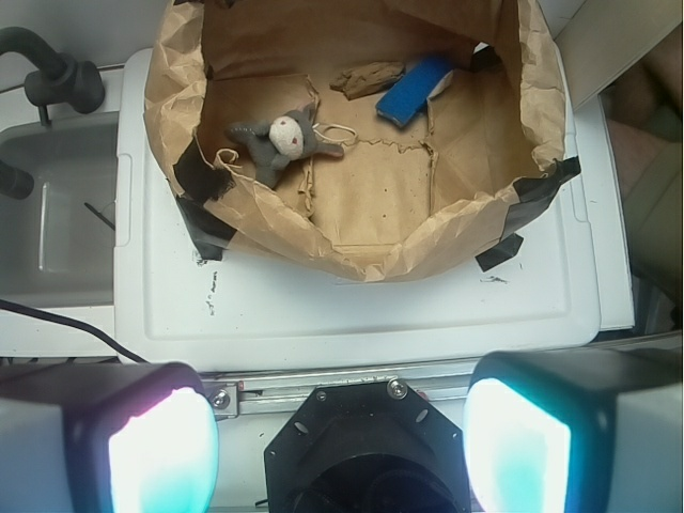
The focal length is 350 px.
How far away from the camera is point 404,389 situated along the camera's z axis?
26.2cm

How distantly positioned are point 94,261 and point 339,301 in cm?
22.6

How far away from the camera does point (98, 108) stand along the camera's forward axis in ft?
1.057

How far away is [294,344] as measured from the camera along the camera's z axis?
284 mm

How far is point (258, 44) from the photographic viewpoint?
28.2 centimetres

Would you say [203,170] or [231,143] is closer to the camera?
[203,170]

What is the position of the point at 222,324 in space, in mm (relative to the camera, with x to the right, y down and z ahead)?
(-83, 51, 286)

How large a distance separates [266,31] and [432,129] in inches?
6.13

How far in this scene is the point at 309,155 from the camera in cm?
29.0

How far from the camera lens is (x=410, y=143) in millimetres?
300

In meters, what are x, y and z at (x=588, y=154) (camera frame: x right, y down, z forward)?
(0.242, -0.098, 0.305)

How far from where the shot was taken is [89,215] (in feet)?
1.049

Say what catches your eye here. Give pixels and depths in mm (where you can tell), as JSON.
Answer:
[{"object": "gray animal", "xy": [281, 141], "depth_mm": 259}, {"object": "crumpled brown paper bag", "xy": [374, 250]}, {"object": "gray sink basin", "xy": [55, 214], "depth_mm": 322}, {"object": "metal rail", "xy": [310, 384], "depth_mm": 280}, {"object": "white tabletop", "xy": [353, 311], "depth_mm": 288}, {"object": "blue block", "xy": [415, 89], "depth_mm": 283}]

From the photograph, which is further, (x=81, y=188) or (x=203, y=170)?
(x=81, y=188)

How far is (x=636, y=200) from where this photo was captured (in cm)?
40.2

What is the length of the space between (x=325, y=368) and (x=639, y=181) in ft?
1.458

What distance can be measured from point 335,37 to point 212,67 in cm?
10.6
